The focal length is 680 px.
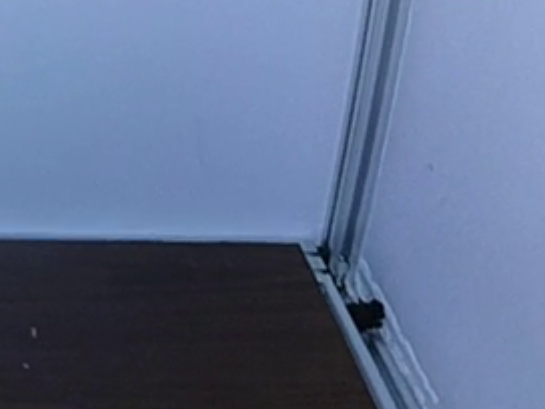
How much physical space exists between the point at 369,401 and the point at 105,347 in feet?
0.577

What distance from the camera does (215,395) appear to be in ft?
1.326

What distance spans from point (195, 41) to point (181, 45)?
0.012 meters

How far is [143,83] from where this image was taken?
54.2cm

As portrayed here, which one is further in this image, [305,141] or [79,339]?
[305,141]

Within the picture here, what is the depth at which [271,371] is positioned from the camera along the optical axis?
1.428 ft

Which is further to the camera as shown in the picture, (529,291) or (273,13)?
(273,13)

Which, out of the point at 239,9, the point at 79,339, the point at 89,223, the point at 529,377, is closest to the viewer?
the point at 529,377

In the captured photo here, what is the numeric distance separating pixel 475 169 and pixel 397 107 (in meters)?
0.136

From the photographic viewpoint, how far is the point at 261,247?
1.916ft

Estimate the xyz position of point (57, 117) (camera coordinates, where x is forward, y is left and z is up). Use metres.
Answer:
(0.535, 0.175, 0.073)

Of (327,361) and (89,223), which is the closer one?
(327,361)

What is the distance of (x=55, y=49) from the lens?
1.684ft

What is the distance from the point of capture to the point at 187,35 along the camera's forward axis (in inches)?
20.98

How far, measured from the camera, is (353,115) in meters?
0.583

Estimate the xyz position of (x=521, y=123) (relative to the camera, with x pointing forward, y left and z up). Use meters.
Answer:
(0.390, -0.150, 0.050)

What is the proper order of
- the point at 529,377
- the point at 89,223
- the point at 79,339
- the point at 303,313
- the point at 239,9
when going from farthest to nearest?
the point at 89,223 > the point at 239,9 > the point at 303,313 > the point at 79,339 > the point at 529,377

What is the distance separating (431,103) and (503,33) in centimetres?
10.5

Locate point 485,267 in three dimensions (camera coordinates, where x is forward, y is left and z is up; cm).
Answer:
(42.5, -13.8, -3.9)

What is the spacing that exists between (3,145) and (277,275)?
0.252 m

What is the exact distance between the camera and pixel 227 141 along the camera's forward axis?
579 mm

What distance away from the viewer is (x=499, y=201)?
0.411 metres

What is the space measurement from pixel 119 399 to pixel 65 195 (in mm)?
234
